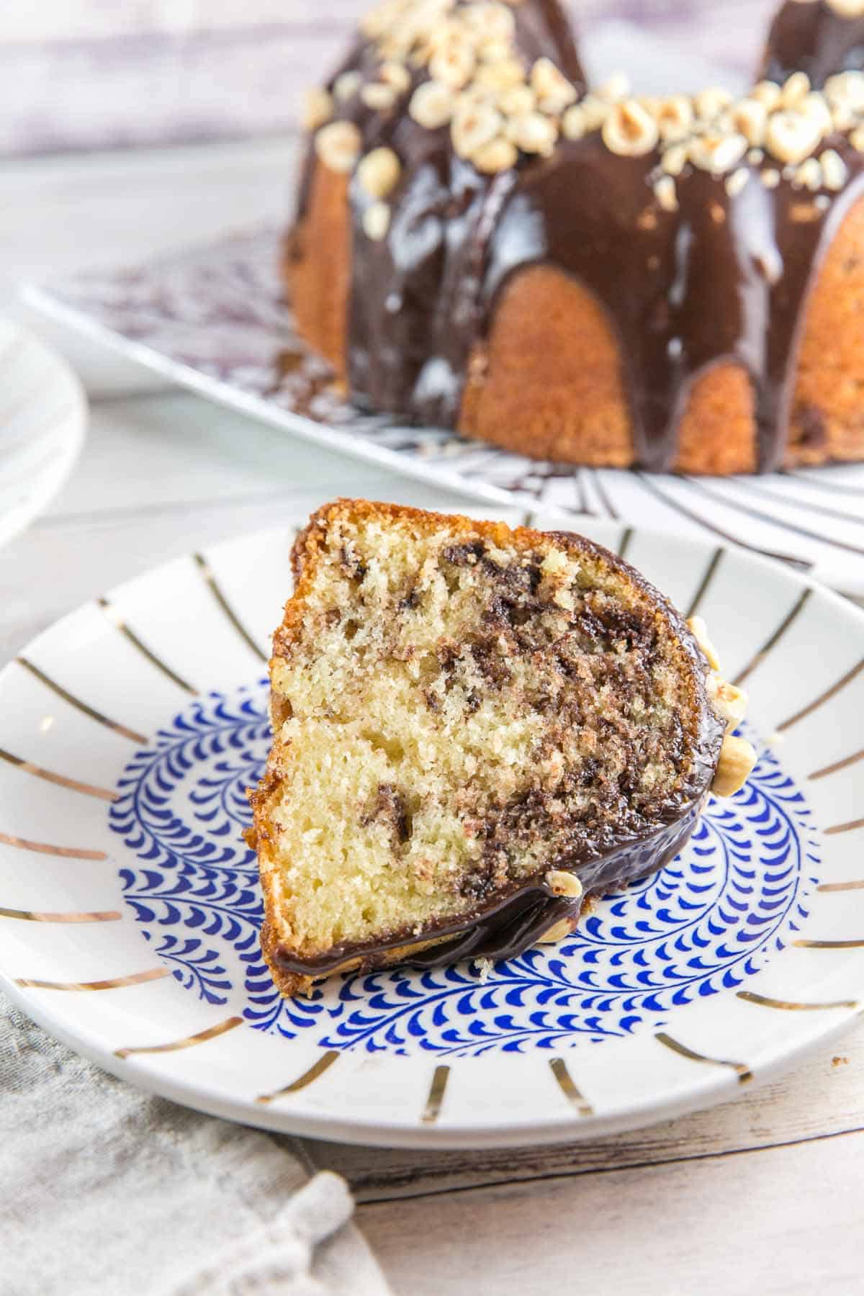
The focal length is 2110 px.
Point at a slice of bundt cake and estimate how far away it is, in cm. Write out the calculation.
Pixel: (473, 741)
Opposite edges: (267, 893), (659, 597)
Size in pixels = √((659 − 267)² + (893 − 597)²) = 491 px
True size ≈ 9.8 cm
Depth = focal length × true size / size in pixels = 2110 × 9.8 / 491 = 42.1 cm
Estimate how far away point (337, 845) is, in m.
0.41
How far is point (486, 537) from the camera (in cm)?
43.2
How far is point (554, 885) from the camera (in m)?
0.40
